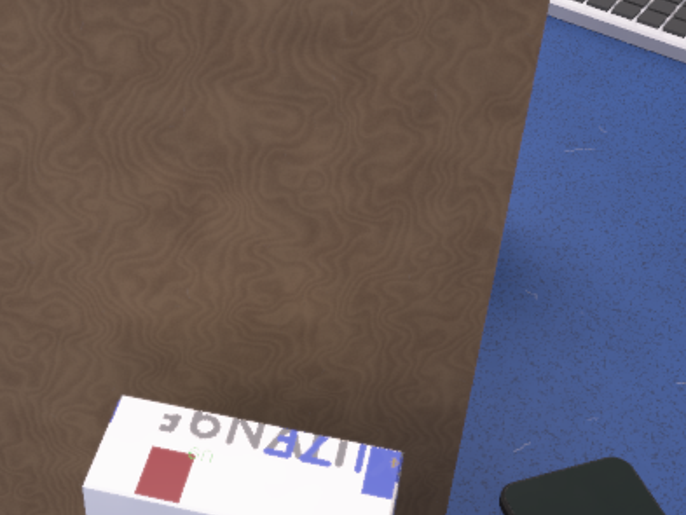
Measured from the camera, the closer of the point at [213, 61] and the point at [548, 156] is the point at [213, 61].
Between the point at [72, 13] and the point at [9, 290], the object deeper in the scene is the point at [9, 290].
Between the point at [573, 257] and the point at [191, 355], the greater distance from the camera belongs to the point at [573, 257].
Seen from the camera, the point at [440, 501] lies at a depth of 50.6 cm.
